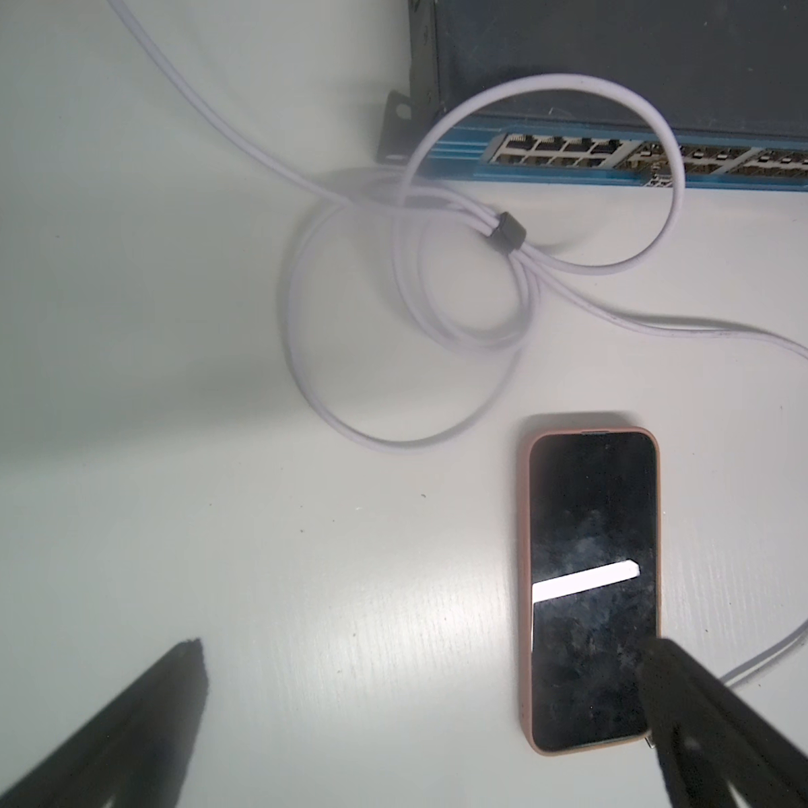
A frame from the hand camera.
Straight-line range from the fingertips to the phone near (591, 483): 6.1 inches.
